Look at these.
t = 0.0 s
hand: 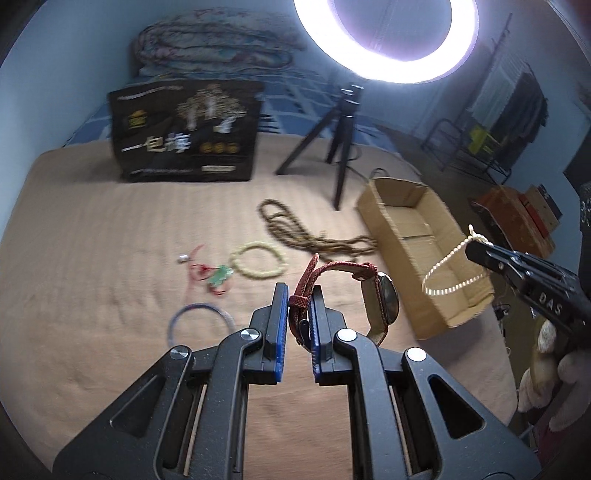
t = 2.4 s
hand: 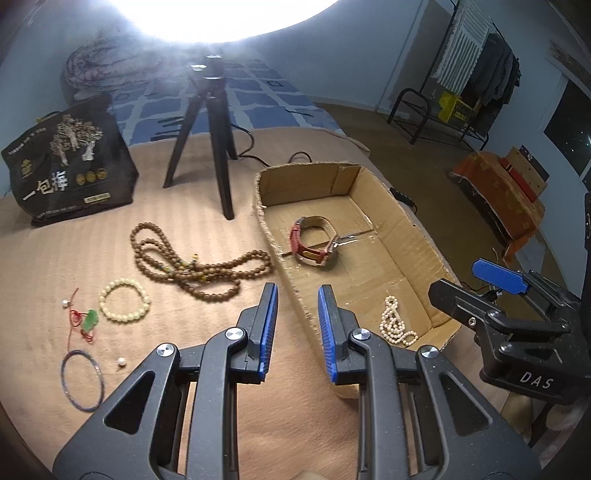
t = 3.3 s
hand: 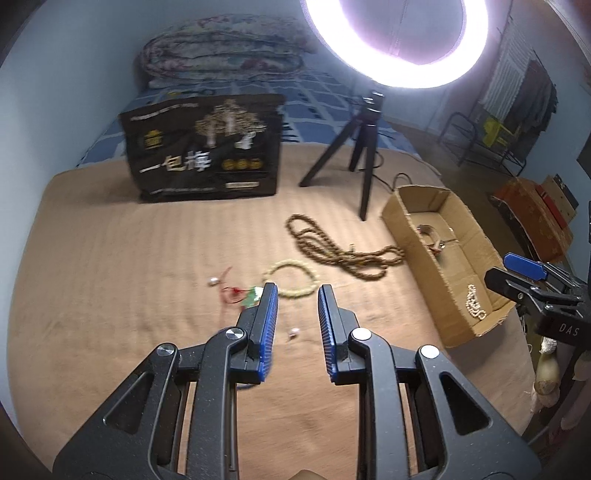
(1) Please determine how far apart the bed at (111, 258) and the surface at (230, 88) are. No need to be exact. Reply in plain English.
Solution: I'd say 30 inches.
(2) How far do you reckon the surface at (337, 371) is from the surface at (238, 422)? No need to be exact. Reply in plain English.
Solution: approx 7 inches
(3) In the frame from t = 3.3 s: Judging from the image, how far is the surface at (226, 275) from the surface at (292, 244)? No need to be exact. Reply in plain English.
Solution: Looks like 4 inches.
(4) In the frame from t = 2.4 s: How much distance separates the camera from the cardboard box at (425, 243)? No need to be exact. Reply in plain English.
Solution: About 10 inches from the camera.
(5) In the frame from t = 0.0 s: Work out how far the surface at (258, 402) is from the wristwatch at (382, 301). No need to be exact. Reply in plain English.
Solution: Roughly 7 inches.
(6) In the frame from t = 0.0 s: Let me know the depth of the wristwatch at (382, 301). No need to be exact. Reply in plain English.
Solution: I'd estimate 4 inches.
